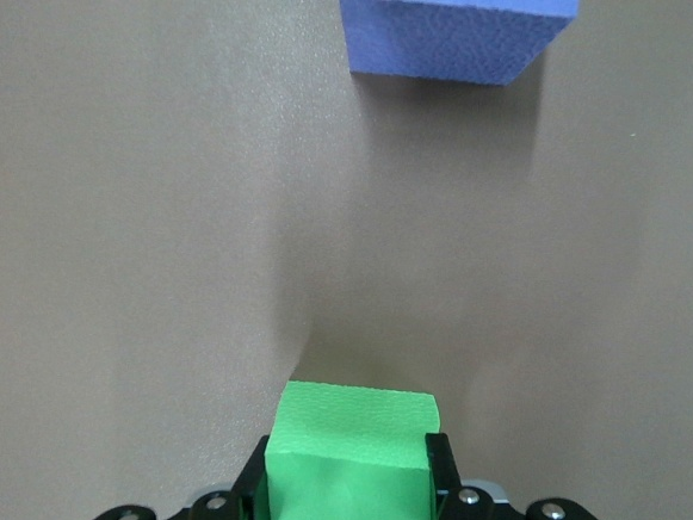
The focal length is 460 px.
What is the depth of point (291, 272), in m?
0.181
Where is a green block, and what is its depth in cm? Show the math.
Pixel: (346, 453)
Edges: (268, 475), (431, 488)
Apparent size = sqrt((431 - 268)^2 + (488 - 475)^2) = 164 px
Real size: about 4.5 cm
Distance from the camera = focal length * real size / apparent size = 460 * 4.5 / 164 = 12.6 cm
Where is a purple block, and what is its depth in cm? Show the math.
Pixel: (462, 41)
Edges: (346, 42), (549, 42)
Apparent size = 549 - 346 = 203 px
Real size: about 6.0 cm
Distance from the camera = focal length * real size / apparent size = 460 * 6.0 / 203 = 13.6 cm
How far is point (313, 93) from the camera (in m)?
0.171
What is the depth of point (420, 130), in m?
0.174
